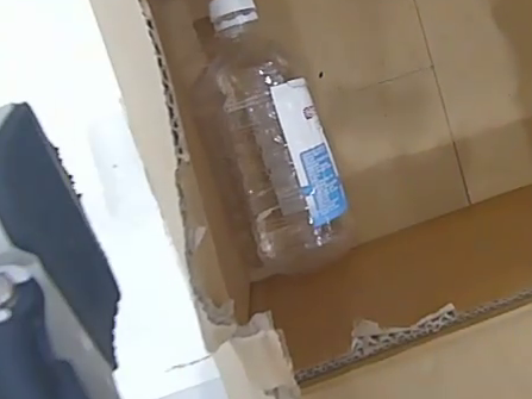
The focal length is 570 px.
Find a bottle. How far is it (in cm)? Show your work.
Location: (256, 106)
Opposite edges: (219, 149), (317, 114)
Size in the image = sqrt((317 - 219)^2 + (149 - 114)^2) = 104 px
True size ≈ 6.5 cm
Distance from the camera = focal length * true size / size in the image = 570 * 6.5 / 104 = 35.6 cm
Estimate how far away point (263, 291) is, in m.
0.373
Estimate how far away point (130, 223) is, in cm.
41.1
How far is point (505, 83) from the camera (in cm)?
43.5
